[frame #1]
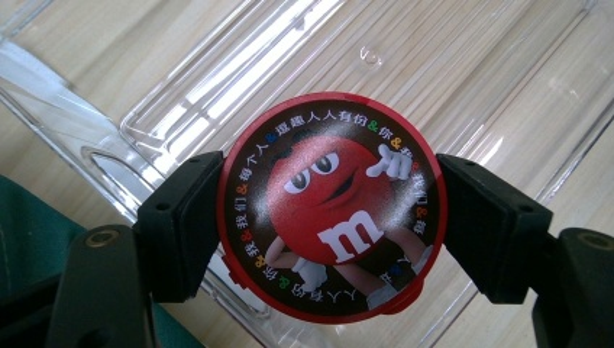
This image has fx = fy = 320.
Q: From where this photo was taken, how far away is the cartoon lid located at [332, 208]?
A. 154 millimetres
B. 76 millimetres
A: B. 76 millimetres
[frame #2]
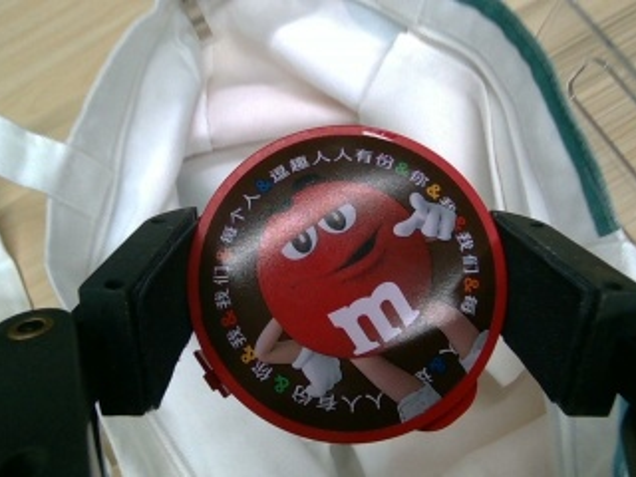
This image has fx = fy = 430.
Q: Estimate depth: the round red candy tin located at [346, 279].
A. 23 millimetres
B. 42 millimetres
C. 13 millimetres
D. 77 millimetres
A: D. 77 millimetres
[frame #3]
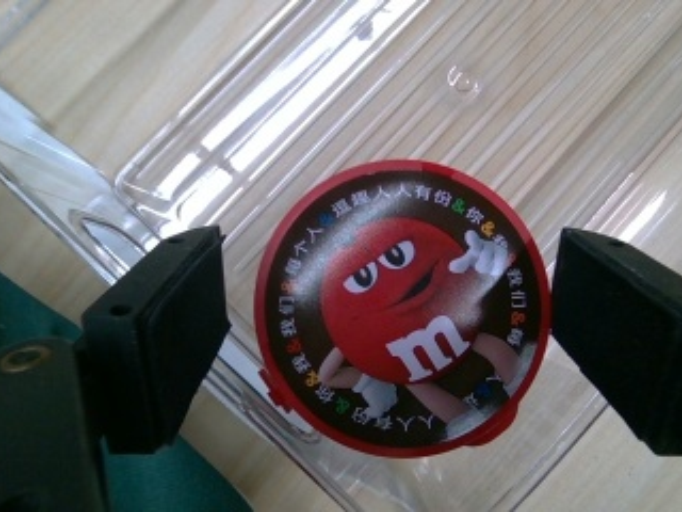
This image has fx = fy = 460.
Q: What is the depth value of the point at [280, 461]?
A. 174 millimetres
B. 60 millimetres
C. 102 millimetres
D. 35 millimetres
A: A. 174 millimetres
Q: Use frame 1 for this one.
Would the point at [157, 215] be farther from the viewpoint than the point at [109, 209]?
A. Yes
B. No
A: B. No
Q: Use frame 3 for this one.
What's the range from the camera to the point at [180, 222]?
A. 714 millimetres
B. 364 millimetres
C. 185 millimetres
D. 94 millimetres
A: C. 185 millimetres
